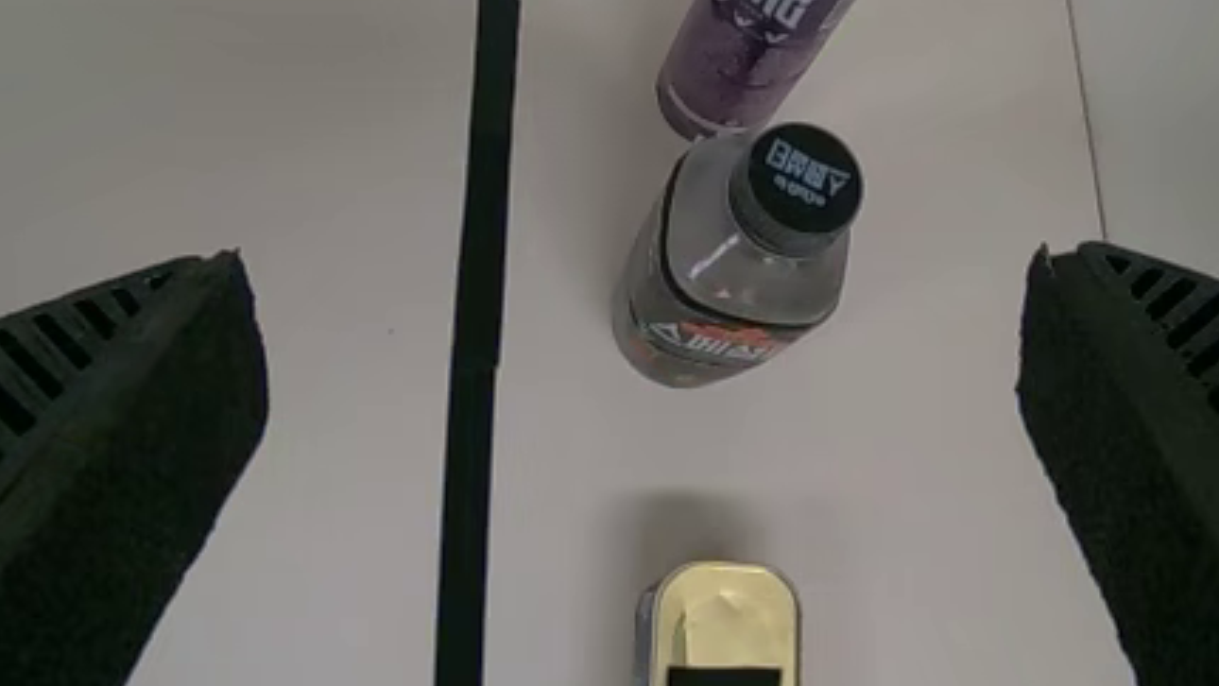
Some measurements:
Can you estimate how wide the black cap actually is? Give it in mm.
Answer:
38mm
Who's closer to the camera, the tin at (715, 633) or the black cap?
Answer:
the black cap
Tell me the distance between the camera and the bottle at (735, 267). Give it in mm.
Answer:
366mm
